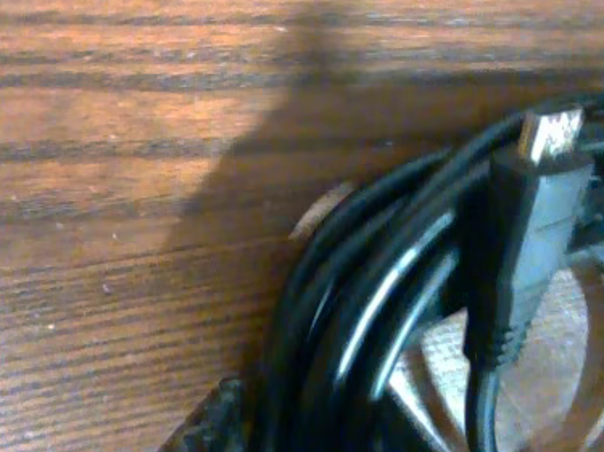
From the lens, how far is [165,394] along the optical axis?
0.10m

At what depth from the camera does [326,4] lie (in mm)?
98

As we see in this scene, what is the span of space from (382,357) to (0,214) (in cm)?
6.8

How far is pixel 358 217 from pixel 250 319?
2.9cm

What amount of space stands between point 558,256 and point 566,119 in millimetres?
22

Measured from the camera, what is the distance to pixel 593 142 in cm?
9.8

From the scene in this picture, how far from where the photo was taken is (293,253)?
10.3cm

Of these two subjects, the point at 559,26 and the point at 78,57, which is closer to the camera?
the point at 78,57

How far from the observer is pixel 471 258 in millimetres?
90

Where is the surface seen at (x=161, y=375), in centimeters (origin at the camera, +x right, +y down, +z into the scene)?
(-2.6, 2.8, 9.9)

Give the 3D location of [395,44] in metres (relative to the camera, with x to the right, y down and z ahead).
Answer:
(0.019, -0.036, 0.103)

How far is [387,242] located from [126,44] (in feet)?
0.18

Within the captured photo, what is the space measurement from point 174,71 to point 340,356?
5.7 centimetres

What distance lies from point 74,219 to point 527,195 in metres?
0.07

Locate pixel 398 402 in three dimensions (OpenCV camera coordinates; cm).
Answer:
(1.6, 3.0, 8.7)

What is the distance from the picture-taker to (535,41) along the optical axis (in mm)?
111

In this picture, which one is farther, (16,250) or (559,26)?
(559,26)

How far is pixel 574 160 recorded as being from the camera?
3.05 inches

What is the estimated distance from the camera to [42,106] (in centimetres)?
8.8

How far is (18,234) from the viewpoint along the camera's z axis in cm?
9.0

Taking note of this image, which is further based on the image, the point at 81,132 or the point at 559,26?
the point at 559,26
